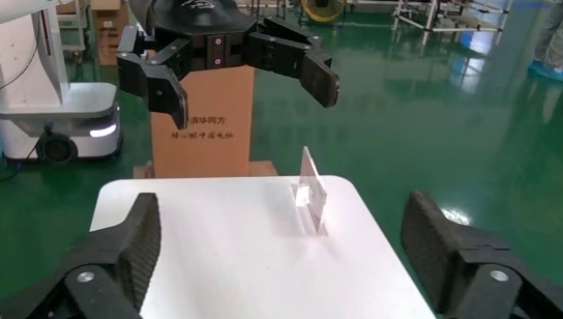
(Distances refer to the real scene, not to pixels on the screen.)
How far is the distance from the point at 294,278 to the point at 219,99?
1.11 metres

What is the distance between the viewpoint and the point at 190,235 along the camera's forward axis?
2.294ft

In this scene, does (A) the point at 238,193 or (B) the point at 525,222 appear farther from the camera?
(B) the point at 525,222

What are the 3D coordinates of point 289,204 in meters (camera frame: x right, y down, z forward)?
(0.012, 0.078, 0.778)

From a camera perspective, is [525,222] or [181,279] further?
[525,222]

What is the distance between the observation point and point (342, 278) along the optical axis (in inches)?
24.89

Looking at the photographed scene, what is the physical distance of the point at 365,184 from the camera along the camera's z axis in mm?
2408

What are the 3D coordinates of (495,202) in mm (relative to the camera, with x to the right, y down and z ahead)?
(1055, 216, 2282)

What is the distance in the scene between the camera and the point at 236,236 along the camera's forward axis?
2.299 ft

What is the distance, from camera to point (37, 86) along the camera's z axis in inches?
85.58

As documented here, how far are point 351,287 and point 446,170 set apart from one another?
6.877 ft

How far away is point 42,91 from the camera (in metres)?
2.19

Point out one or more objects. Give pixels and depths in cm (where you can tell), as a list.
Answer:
- small clear stand (310,192)
- orange-brown printed carton (201,129)
- table (228,281): 61.8 cm

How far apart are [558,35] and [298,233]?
394.1 centimetres

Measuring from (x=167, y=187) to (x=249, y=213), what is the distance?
17.4cm

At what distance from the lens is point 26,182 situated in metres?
2.10

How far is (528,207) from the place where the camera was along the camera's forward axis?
2254mm
